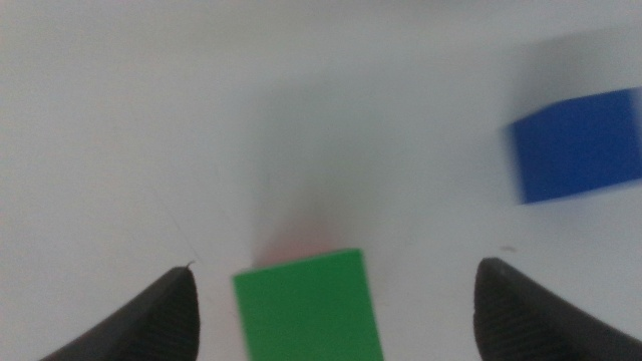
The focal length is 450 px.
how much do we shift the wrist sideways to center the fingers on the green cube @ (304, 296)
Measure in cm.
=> left by 1.2
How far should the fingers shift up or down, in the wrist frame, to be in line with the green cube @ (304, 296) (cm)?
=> down by 4.0
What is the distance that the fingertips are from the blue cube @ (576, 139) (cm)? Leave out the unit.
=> 18.0
